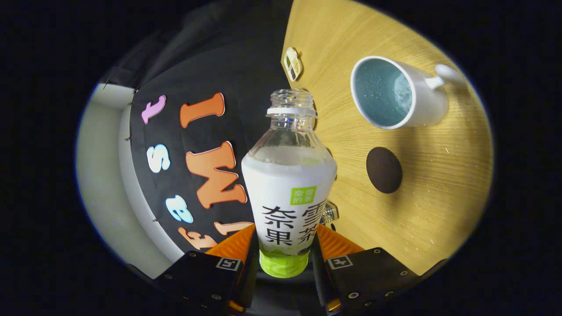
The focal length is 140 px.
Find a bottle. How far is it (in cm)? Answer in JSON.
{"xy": [290, 167], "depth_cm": 6.9}
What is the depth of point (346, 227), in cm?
44.5
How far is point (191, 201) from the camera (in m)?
0.73
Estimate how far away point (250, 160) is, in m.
0.08
